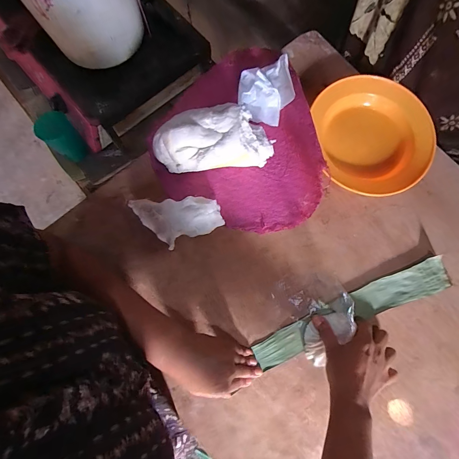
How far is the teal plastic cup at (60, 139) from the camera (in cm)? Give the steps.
Edge pixels: (38, 116), (86, 156)
Physical size ≈ 15.0 cm
Size in pixels = √((86 − 38)² + (156 − 116)²) = 62 px
Focal length ≈ 290 px
Distance from the camera = focal length × physical size / size in pixels = 290 × 15.0 / 62 = 70.2 cm
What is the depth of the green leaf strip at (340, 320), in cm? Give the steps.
Edge pixels: (260, 369), (440, 257)
Physical size ≈ 34.7 cm
Size in pixels = √((440 − 260)² + (369 − 257)²) = 212 px
Distance from the camera = focal length × physical size / size in pixels = 290 × 34.7 / 212 = 47.5 cm
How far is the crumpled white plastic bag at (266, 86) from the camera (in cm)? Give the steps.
Edge pixels: (277, 60), (277, 126)
Physical size ≈ 11.6 cm
Size in pixels = 126 − 60 = 66 px
Distance from the camera = focal length × physical size / size in pixels = 290 × 11.6 / 66 = 51.0 cm
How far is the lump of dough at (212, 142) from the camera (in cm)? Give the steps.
Edge pixels: (152, 151), (273, 142)
Physical size ≈ 20.1 cm
Size in pixels = √((273 − 152)² + (151 − 142)²) = 121 px
Distance from the camera = focal length × physical size / size in pixels = 290 × 20.1 / 121 = 48.2 cm
